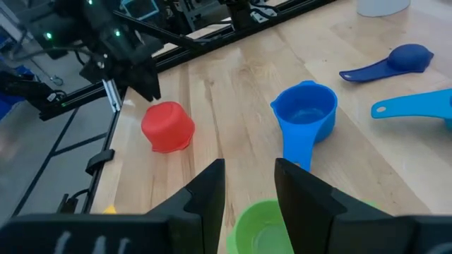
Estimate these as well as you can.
**Question:** What vertical jog, in the gripper's frame, puts the fingertips in line with the green cup at (259, 236)?
**Answer:** Seen from the wrist camera, the green cup at (259, 236) sits off the gripper axis vertically, at 13.3 centimeters down.

**Question:** Find the distance between the green cup at (259, 236) and the camera.
**Answer:** The estimated depth of the green cup at (259, 236) from the camera is 23.6 centimeters.

**Question:** Figure out the distance from the fingertips to the blue handle at (429, 104).
**Answer:** The separation between the fingertips and the blue handle at (429, 104) measures 25.9 centimeters.

**Question:** Is the green cup at (259, 236) leftwards compared to the claw?
**Answer:** No.

